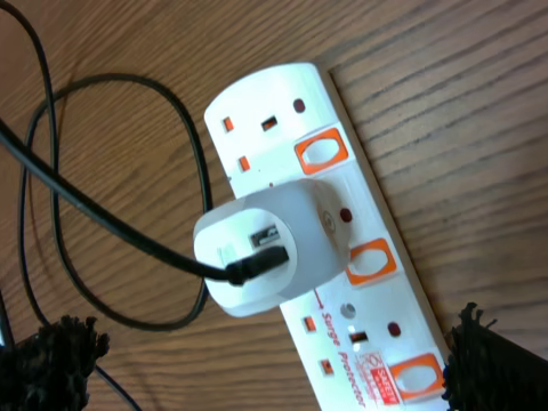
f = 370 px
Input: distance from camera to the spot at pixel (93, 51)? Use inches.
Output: 10.7 in
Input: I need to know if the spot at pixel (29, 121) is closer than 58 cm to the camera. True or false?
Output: True
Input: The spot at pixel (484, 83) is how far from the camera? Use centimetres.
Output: 15.5 cm
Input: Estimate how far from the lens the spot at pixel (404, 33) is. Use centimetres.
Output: 16.7 cm
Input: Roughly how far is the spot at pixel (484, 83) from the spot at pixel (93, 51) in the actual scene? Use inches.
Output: 10.2 in
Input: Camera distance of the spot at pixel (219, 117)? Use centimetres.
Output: 19.2 cm
